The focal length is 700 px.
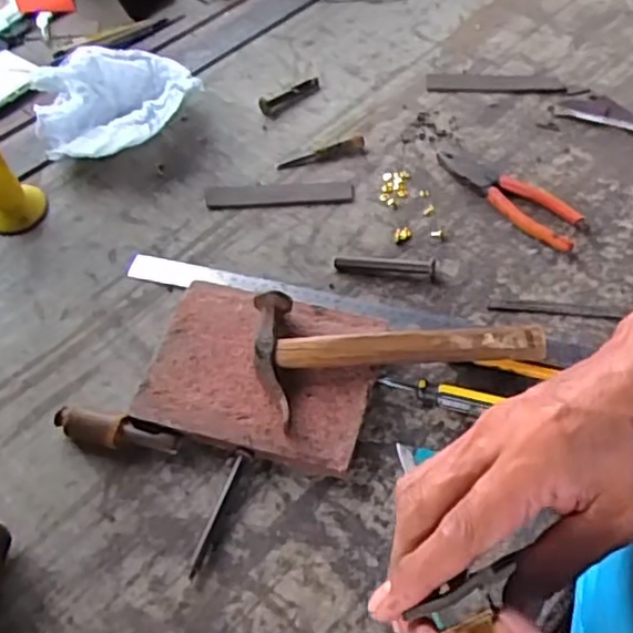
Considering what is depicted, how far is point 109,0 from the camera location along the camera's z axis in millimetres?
924

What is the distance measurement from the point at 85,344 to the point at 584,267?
0.466 meters

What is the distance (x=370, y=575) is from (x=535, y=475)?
0.289 meters

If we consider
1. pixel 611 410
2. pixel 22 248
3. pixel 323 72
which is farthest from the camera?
pixel 323 72

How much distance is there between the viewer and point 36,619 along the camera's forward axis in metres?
0.503

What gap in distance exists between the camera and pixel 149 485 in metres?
0.554

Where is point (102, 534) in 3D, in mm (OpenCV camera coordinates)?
(-159, 163, 535)

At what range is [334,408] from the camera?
556 millimetres

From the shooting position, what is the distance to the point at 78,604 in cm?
50.6

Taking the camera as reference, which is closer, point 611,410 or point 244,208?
point 611,410

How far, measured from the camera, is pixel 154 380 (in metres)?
0.584

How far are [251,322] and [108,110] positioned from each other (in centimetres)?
34.2

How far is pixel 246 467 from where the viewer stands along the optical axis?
55.5cm

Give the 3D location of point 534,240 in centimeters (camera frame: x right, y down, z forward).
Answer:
(21.2, -7.4, 66.4)

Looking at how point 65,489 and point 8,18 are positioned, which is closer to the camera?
point 65,489

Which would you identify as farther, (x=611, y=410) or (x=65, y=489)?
(x=65, y=489)

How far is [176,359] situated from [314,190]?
23.9 centimetres

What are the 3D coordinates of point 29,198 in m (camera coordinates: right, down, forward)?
(-0.294, -0.121, 0.721)

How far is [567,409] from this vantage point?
26.0cm

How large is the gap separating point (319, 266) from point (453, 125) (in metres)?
0.245

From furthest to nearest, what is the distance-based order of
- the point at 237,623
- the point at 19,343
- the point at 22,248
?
the point at 22,248 → the point at 19,343 → the point at 237,623

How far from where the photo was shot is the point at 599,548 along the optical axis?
26.3 cm

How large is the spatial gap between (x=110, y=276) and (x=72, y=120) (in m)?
0.199
